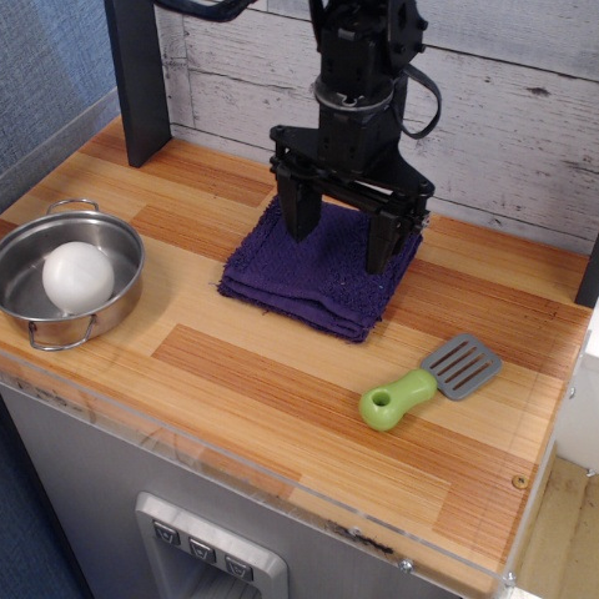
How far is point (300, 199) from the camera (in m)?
0.45
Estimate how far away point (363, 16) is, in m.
0.36
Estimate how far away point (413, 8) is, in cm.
35.4
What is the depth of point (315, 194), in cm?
46.2
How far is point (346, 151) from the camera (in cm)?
40.0
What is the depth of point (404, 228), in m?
0.42
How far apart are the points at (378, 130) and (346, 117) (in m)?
0.02
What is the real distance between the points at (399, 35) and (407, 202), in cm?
9.2
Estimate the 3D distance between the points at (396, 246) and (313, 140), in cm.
8.0
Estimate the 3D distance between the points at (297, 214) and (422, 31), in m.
0.13
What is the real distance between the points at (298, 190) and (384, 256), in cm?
6.3
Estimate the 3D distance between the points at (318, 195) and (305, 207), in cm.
1.5
